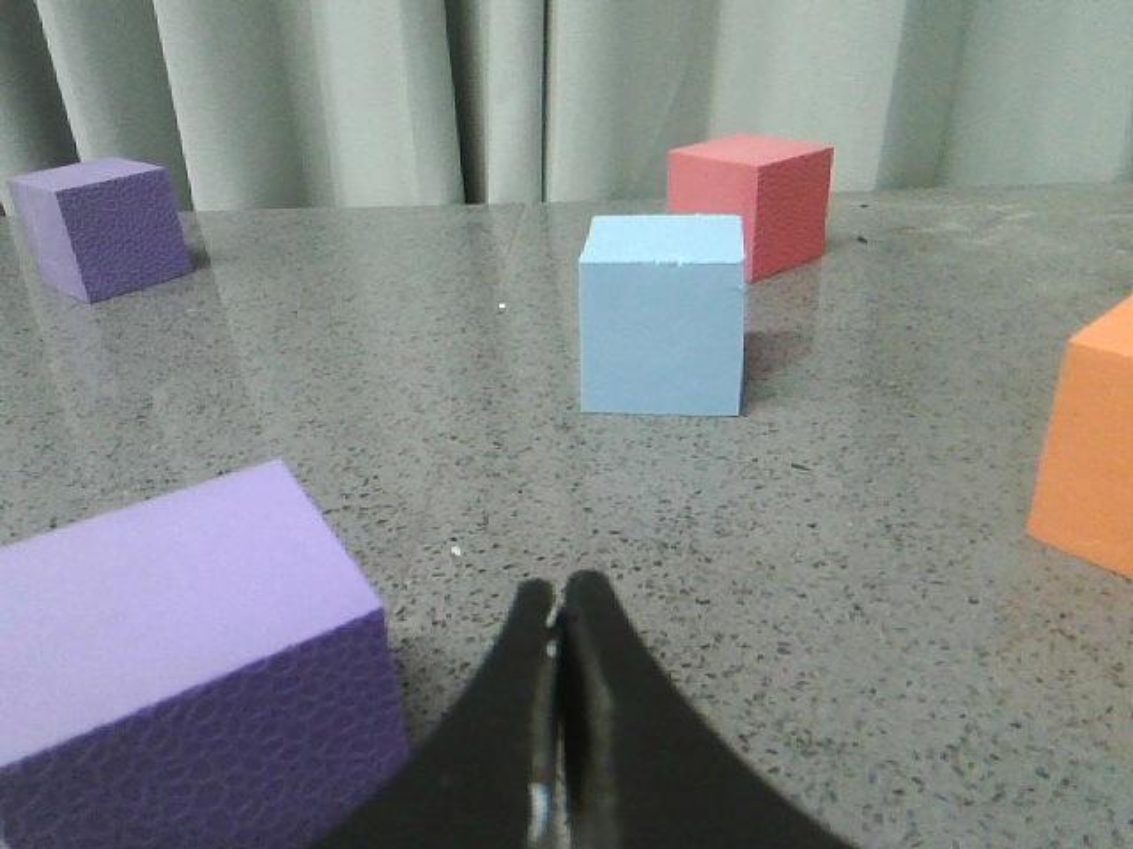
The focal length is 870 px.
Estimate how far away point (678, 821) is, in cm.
6.5
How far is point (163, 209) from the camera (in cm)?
48.4
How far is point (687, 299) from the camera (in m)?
0.310
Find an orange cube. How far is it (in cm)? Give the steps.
Position in the image: (1089, 437)
Edges: (1079, 331), (1079, 556)
Apparent size = 556 − 331 = 225 px
True size ≈ 6.3 cm
Depth = focal length × true size ÷ apparent size = 870 × 6.3 ÷ 225 = 24.4 cm
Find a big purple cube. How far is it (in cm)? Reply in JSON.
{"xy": [186, 664], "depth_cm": 13.9}
